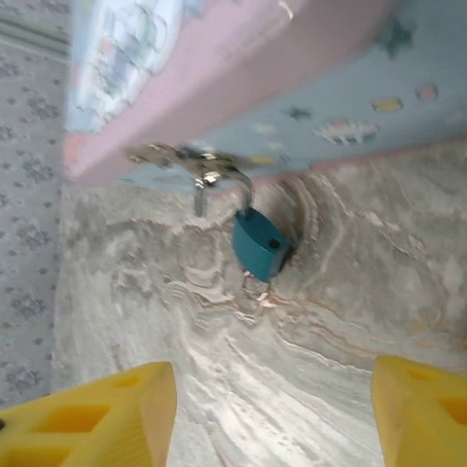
Measured left/right from the fingertips, the small teal padlock at pixel (259, 243) sits 0.5 cm left.
The gap from the gripper tips to the light-blue cartoon tin at pixel (366, 89) is around 7.0 cm.
The TCP, moving up or down in the tool frame to center on the small teal padlock at pixel (259, 243), needs to go 0.5 cm up.
Counting only the direction the gripper points, the small teal padlock at pixel (259, 243) is ahead of the jaw tips by 6.3 cm.
